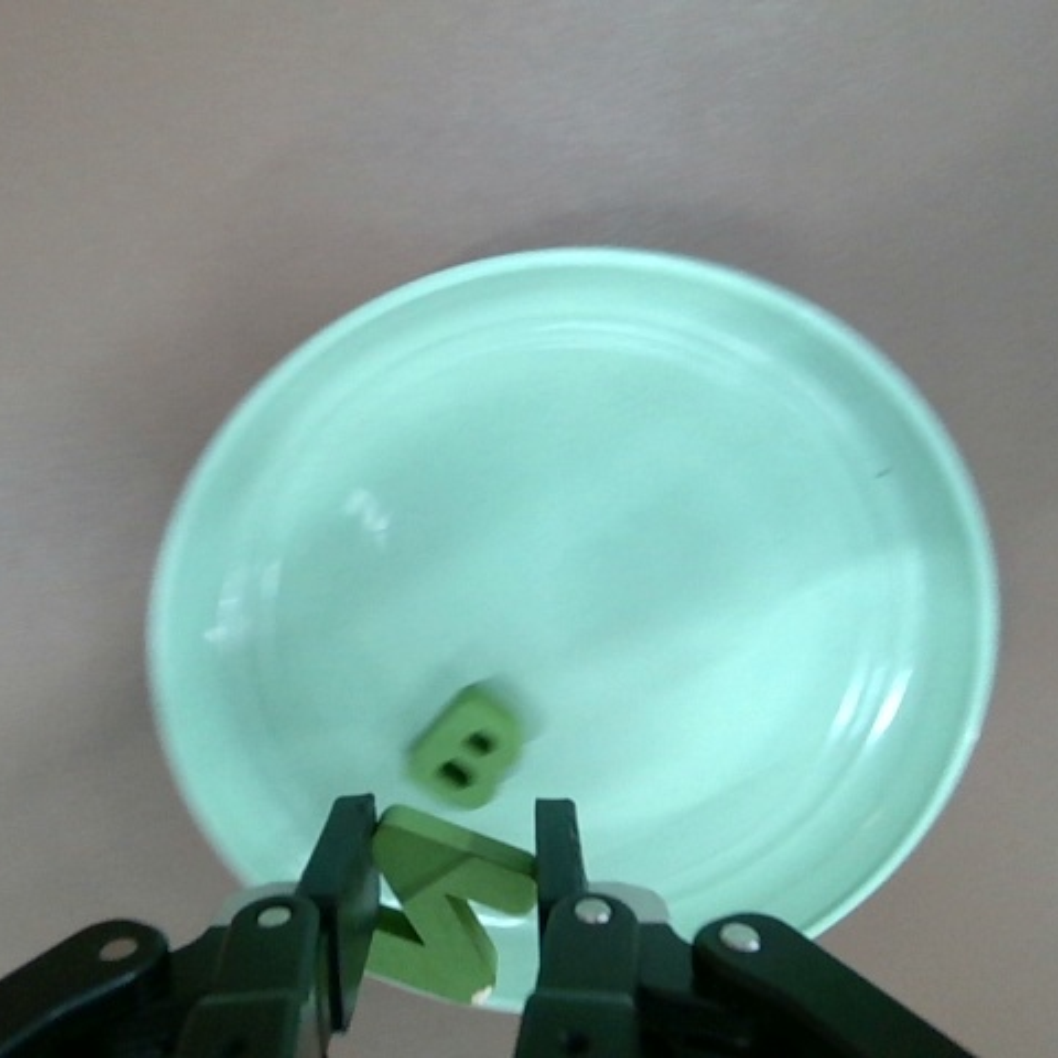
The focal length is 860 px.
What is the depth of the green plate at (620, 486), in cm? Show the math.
Real size ≈ 19.1 cm
Opposite edges: (168, 533), (995, 633)
Size in pixels = sqrt((995 - 168)^2 + (633 - 533)^2) = 833 px
Depth = focal length * real size / size in pixels = 860 * 19.1 / 833 = 19.7 cm
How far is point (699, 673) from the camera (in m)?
0.227
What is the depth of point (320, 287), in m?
0.200
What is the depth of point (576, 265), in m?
0.179
